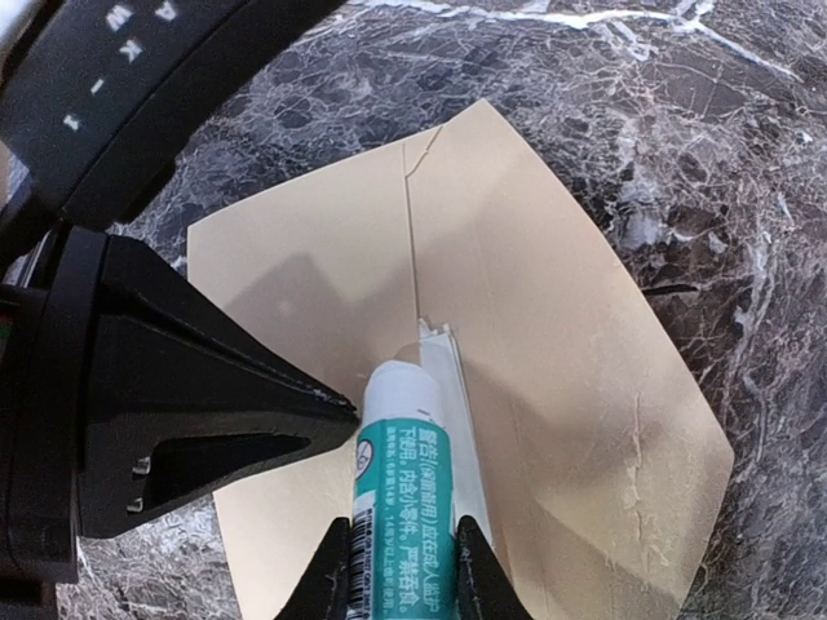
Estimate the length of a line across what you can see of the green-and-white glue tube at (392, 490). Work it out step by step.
Actual span ≈ 2.0 cm
Opposite edges: (355, 489), (451, 493)
Span in the image = √((451 − 355)² + (493 − 489)²) = 96 px
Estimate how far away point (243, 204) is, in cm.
15.8
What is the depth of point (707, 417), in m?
0.101
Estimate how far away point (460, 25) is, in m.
0.143
